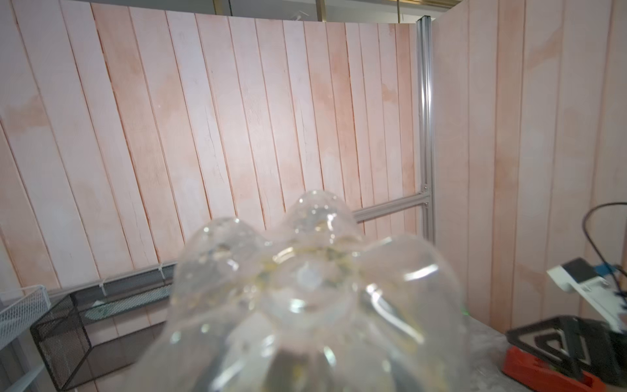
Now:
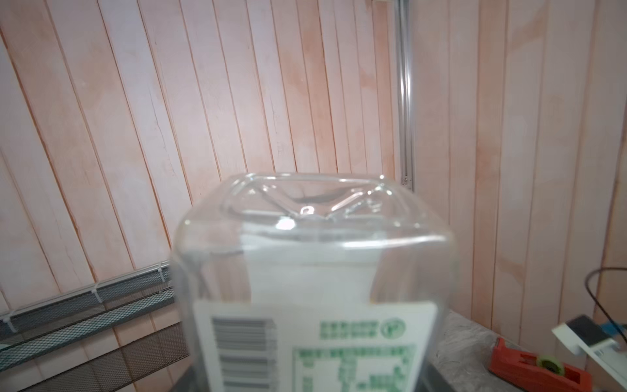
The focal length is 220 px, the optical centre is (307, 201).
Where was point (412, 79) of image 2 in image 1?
[432, 93]
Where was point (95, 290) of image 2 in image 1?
[161, 268]
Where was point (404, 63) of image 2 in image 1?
[425, 77]
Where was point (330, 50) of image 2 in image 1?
[355, 69]
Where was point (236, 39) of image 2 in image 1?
[275, 65]
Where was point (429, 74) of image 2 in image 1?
[449, 89]
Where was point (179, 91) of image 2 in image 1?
[228, 110]
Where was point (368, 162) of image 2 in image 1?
[389, 170]
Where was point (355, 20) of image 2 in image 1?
[378, 41]
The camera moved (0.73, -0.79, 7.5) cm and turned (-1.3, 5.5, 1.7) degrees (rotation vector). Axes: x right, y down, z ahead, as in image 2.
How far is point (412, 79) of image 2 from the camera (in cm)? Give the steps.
Match in image 1: (432, 93)
Lens distortion: small, but non-square pixels can throw off triangulation
Depth by eye ≈ 72.2 cm
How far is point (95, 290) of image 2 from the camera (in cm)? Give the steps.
Match in image 1: (161, 268)
Lens distortion: small
Corrected for the turn = (161, 268) rotated by (1.3, -5.5, -1.7) degrees = (132, 272)
Parallax in x = 132 − 95 = 37 px
Pixels from centre = 132 − 307 = -175 px
Depth = (focal length × move right − pixels from centre × move ahead) ÷ parallax = (220 × 0.73 − (-175) × 7.5) ÷ 37 = (160.6 − (-1312.5)) ÷ 37 = 1473.1 ÷ 37 = 39.8 cm
